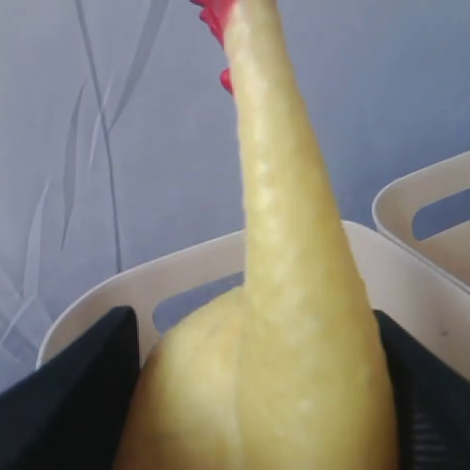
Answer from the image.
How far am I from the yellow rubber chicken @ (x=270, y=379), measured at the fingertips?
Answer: about 4.3 cm
